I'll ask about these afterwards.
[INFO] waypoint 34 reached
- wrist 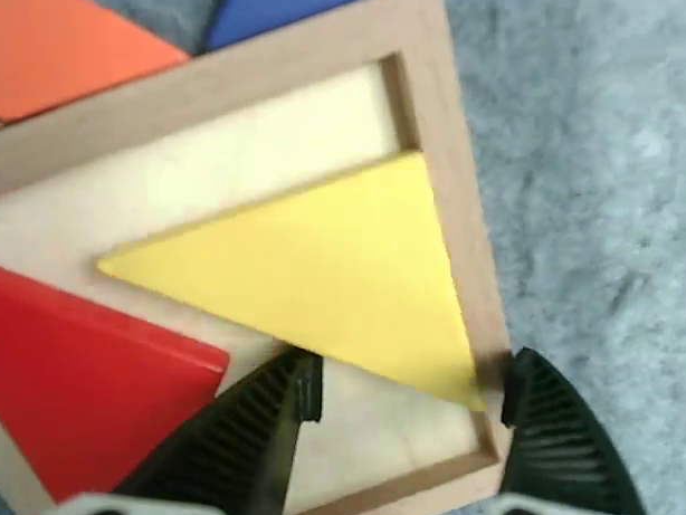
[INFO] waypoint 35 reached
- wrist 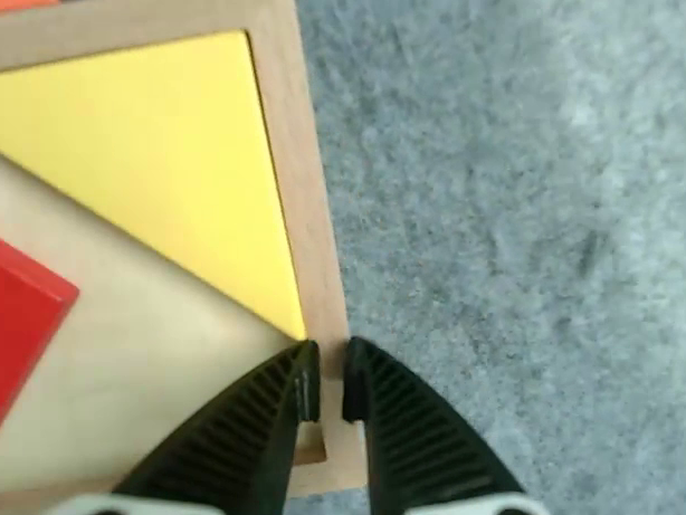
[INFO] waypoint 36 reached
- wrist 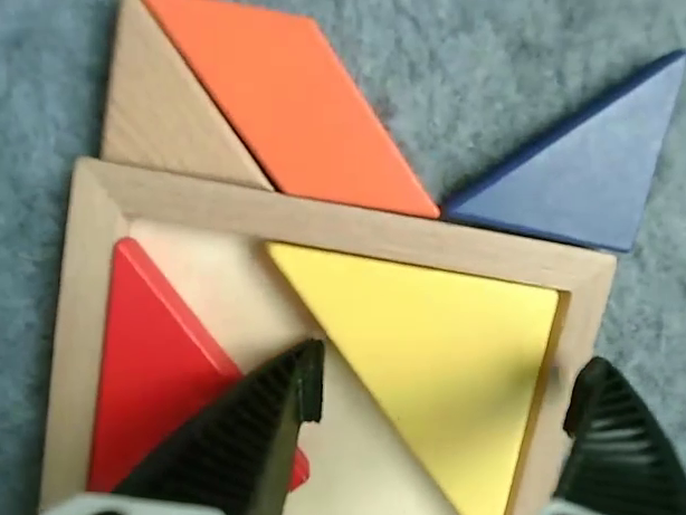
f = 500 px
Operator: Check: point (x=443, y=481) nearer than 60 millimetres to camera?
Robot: no
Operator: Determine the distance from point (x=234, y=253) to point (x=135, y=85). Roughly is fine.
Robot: 39 millimetres
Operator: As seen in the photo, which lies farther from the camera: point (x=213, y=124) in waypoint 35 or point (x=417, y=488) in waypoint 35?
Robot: point (x=213, y=124) in waypoint 35
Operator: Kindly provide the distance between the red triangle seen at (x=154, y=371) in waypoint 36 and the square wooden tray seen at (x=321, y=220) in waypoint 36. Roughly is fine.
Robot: 50 millimetres
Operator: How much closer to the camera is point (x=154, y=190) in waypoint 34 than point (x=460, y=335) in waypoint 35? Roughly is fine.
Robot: 35 millimetres
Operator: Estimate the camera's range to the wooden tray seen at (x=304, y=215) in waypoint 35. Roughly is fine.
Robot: 117 millimetres
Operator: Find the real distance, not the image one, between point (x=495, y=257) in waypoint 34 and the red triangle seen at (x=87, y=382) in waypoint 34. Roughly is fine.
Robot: 101 millimetres
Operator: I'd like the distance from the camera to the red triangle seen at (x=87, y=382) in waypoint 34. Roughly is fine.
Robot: 116 millimetres
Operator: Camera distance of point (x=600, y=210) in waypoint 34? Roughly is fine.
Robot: 125 millimetres
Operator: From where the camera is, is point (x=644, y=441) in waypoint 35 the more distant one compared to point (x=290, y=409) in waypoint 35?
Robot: yes
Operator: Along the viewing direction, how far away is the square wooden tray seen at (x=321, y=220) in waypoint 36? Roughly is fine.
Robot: 107 millimetres
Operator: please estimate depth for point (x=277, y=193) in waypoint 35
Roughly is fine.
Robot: 116 millimetres
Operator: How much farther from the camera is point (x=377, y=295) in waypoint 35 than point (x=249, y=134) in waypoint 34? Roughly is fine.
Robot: 32 millimetres
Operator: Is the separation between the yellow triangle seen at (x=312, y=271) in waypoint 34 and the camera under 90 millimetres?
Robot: no
